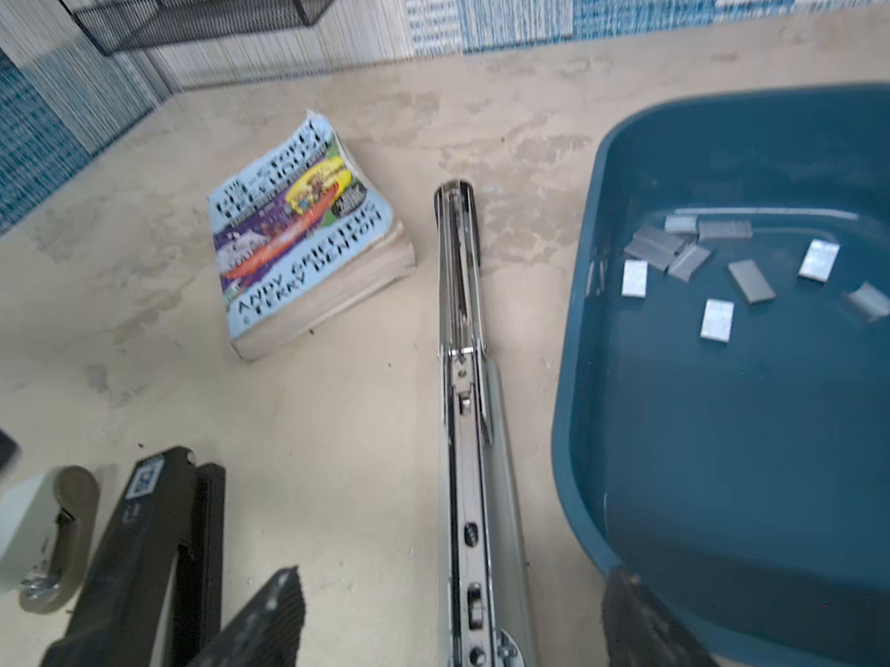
When the open stapler is moved to the tub @ (782, 504), does it go right or left in the photo?
a: left b: right
Answer: b
Give the horizontal direction the staples has to move in to be centred in the image.
a: left b: right
Answer: a
The staples won't move. To reach it, does the open stapler go up or down in the image?
a: up b: down
Answer: a
Assess: does a 1.3 inches forward motion of the gripper take the fingertips past the tub @ (782, 504)?
a: No b: Yes
Answer: a
In the camera image, is the tub @ (782, 504) up or down from the staples?
a: up b: down
Answer: b
Does pushing the gripper 1.5 inches ahead make its fingertips overshoot the open stapler?
a: No b: Yes
Answer: a
